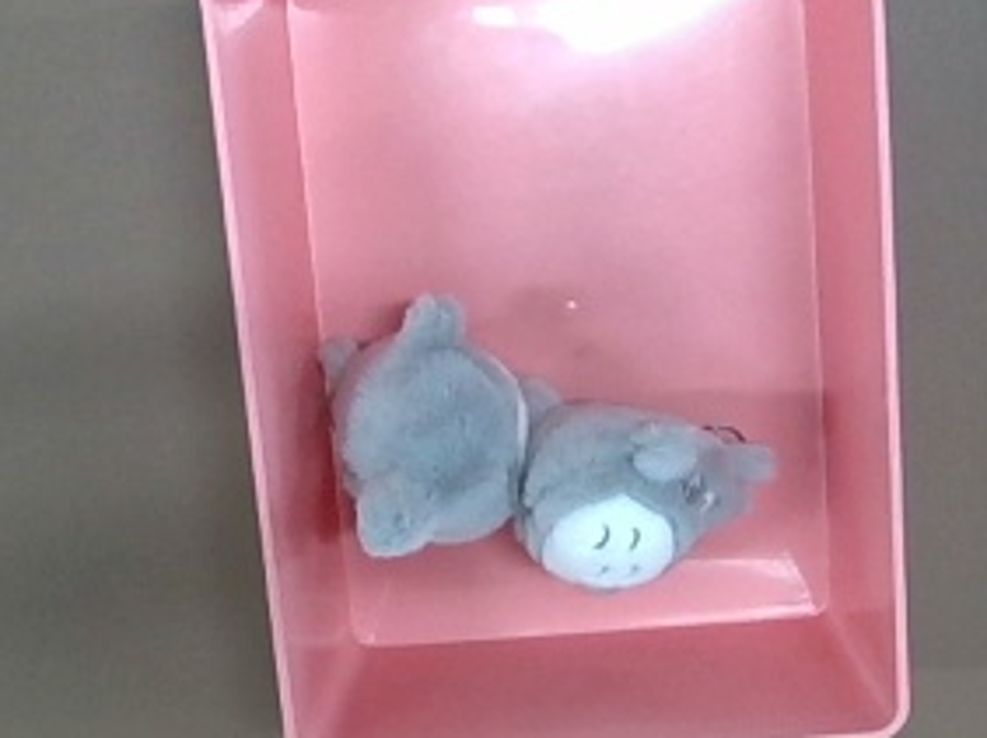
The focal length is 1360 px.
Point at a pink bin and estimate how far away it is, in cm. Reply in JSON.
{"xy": [855, 292], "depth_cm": 53.9}
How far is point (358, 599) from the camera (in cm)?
61.7
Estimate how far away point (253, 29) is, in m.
0.529
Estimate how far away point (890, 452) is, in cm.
51.6
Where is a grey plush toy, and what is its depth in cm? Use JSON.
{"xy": [537, 466], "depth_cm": 55.0}
